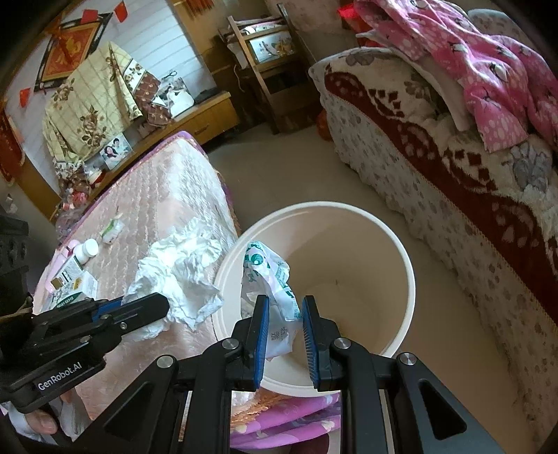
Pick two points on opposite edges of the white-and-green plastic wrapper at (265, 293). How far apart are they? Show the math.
True span ≈ 7.1 cm
Edge pixels: (253, 241), (280, 355)
Apparent span = sqrt((280 - 253)^2 + (355 - 241)^2) = 117 px
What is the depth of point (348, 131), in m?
0.634
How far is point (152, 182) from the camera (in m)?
0.420
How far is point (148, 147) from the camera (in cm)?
116.1
